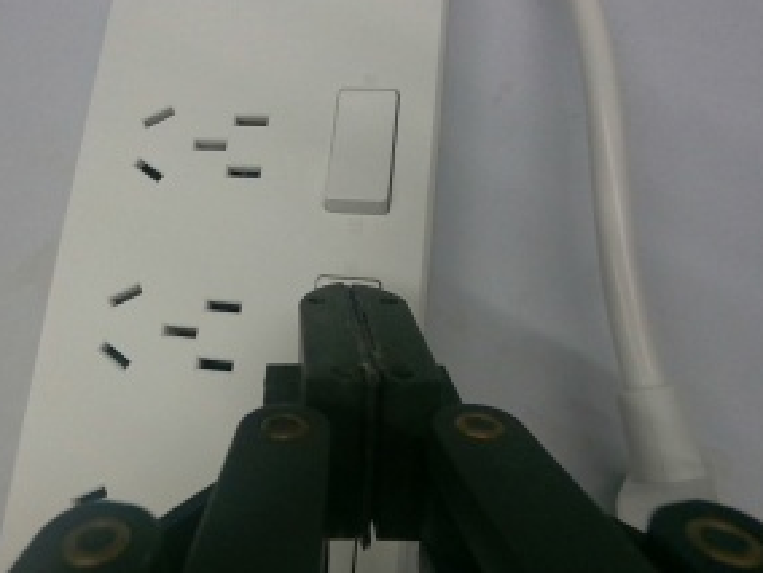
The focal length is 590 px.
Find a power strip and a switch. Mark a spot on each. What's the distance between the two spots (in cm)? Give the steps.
Power strip: pixel (253, 184), depth: about 13.1 cm
Switch: pixel (358, 178), depth: about 12.5 cm
Offset across the image: about 2.3 cm
Depth offset = 13.1 - 12.5 = 0.6 cm
Distance = sqrt(offset across the image^2 + depth offset^2) = sqrt(2.3^2 + 0.6^2) = 2.4 cm
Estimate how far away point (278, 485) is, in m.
0.062
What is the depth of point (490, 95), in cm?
15.1
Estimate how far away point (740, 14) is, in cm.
14.3
